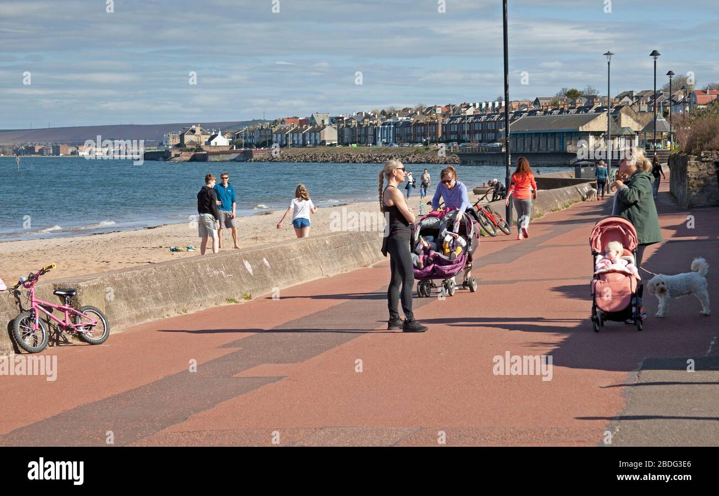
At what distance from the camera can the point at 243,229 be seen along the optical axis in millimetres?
35500

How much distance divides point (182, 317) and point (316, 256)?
391 cm

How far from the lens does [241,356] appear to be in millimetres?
8477

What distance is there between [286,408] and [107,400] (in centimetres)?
159

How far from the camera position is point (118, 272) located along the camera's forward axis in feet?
33.7

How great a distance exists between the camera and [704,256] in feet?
46.3

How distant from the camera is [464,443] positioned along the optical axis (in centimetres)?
549

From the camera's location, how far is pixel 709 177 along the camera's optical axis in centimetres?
2436

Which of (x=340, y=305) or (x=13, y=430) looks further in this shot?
(x=340, y=305)

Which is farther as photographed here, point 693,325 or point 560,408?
point 693,325

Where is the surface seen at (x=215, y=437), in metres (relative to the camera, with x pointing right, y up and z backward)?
(-0.98, -1.29, -5.86)

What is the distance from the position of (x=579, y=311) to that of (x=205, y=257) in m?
5.00

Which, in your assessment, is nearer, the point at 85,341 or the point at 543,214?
the point at 85,341

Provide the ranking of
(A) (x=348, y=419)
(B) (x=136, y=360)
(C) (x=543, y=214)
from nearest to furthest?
(A) (x=348, y=419), (B) (x=136, y=360), (C) (x=543, y=214)

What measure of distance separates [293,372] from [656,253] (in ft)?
30.2

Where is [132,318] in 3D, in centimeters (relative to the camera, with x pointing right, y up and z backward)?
(-267, -83, -1015)

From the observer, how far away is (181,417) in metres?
6.42

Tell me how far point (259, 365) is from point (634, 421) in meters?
3.61

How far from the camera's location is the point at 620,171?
977 cm

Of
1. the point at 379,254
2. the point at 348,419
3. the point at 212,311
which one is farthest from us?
the point at 379,254

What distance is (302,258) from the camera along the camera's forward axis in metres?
13.9

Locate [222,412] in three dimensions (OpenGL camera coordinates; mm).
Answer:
(-1031, -1237, -6492)

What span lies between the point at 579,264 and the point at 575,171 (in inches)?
1475
